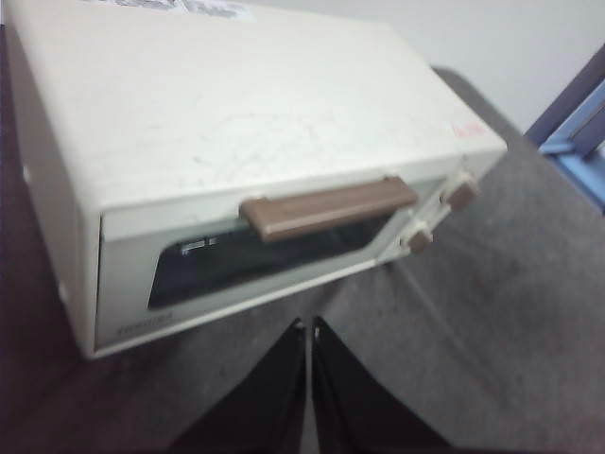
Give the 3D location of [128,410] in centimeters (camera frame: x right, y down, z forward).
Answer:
(-13.9, 14.0, 33.1)

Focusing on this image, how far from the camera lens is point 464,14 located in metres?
0.91

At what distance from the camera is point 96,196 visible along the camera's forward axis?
0.20m

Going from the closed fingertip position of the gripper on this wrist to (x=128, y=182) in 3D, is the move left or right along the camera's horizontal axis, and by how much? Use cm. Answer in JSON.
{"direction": "left", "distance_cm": 8.8}

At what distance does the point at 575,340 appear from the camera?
59.1cm

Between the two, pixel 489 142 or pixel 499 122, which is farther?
pixel 499 122

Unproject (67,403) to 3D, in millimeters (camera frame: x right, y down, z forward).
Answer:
(-179, 130, 319)

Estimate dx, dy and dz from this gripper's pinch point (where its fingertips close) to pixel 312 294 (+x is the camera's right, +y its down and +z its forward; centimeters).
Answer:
(0.3, 4.7, 33.7)

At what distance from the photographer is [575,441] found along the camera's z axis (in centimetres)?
47.5

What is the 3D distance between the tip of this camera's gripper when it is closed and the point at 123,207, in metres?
0.12

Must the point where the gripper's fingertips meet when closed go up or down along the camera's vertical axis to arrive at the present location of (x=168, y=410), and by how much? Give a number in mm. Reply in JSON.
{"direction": "down", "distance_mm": 118}

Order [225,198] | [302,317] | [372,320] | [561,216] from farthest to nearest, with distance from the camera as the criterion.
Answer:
[561,216] > [372,320] > [302,317] > [225,198]

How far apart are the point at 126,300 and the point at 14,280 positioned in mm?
152

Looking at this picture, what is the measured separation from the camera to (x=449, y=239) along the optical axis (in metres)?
0.63

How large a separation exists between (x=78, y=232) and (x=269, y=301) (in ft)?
0.82

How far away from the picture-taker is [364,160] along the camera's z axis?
0.30 metres

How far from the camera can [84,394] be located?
1.072ft

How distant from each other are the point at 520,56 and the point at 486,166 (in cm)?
94.6

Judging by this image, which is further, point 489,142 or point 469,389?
point 469,389

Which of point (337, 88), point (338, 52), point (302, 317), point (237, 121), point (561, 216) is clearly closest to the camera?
point (237, 121)

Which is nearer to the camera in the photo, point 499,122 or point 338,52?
point 338,52

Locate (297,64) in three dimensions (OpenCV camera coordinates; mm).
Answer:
(-10, -130, 342)

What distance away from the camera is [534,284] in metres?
0.64

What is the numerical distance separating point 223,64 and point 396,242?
26.6cm

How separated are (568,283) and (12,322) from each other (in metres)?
0.72

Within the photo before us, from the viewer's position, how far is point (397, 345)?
0.47 m

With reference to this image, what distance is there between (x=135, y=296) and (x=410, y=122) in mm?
248
